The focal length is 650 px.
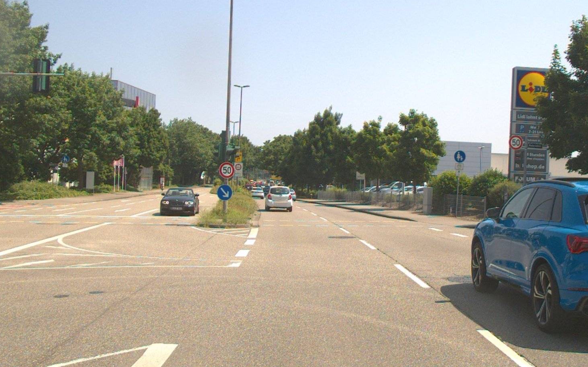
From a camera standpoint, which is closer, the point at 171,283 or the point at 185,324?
the point at 185,324

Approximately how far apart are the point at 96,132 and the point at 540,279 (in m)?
60.8

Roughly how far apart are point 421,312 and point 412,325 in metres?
0.72

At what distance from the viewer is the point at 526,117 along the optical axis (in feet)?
111

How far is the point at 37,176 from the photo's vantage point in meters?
62.2

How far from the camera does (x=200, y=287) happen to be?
9.58 metres

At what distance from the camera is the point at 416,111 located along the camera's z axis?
142 ft

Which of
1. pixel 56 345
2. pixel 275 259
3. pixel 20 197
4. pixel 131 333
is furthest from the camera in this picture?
pixel 20 197

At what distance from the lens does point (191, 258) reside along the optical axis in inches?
533

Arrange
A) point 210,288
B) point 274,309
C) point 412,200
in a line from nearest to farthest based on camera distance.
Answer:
point 274,309 → point 210,288 → point 412,200

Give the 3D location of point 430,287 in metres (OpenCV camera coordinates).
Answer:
(2.06, 1.49, 9.70)

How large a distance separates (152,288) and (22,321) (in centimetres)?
246

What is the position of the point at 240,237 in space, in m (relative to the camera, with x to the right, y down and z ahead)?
(-1.57, 1.52, 19.13)

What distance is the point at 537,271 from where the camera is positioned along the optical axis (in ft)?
23.8

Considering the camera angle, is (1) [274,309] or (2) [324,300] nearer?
(1) [274,309]

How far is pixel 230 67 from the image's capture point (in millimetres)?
24949

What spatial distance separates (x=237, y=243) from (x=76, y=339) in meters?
10.5

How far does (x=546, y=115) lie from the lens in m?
26.6

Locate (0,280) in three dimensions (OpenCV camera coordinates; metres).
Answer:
(-4.58, 1.45, 10.29)

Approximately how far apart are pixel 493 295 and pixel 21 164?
181 feet

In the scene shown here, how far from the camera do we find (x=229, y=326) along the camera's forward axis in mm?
6988

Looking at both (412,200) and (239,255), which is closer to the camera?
(239,255)

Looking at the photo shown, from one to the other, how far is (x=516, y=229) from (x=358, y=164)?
161 ft
